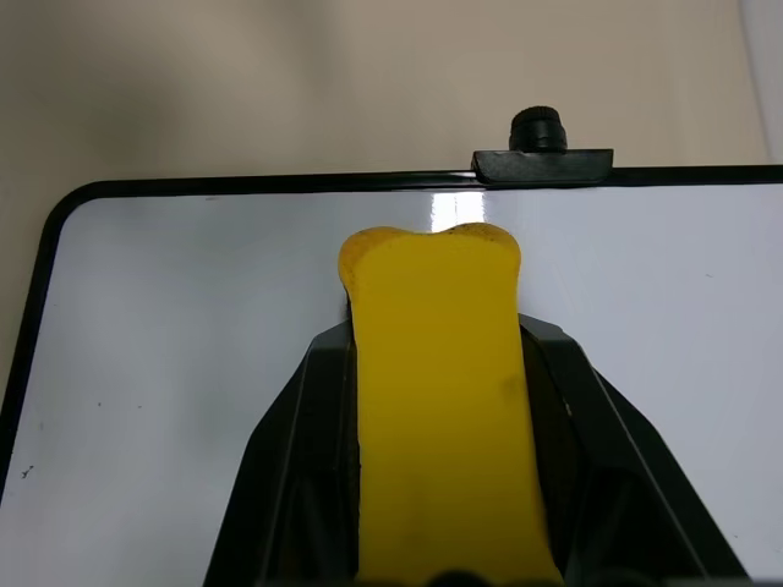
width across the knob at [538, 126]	13 mm
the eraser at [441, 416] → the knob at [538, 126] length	77 mm
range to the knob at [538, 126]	116 mm
